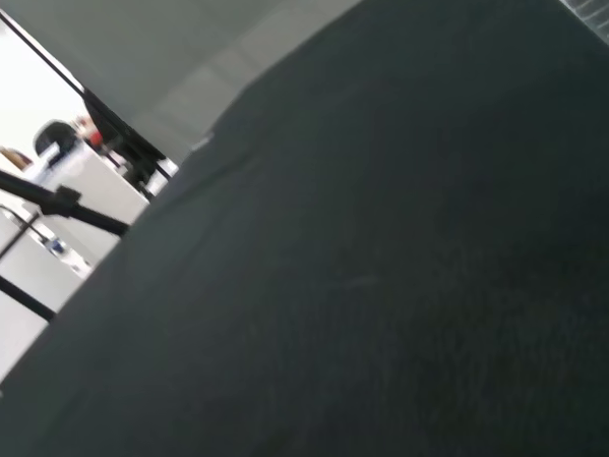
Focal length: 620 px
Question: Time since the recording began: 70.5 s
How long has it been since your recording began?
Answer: It has been 70.5 seconds since the recording began.

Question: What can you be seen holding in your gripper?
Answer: Nothing that can be seen

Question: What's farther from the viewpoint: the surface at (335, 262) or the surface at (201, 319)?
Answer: the surface at (201, 319)

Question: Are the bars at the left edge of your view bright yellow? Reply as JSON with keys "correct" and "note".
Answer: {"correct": false, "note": "The bars at the left edge are black, not bright yellow."}

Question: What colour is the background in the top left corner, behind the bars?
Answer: It is white.

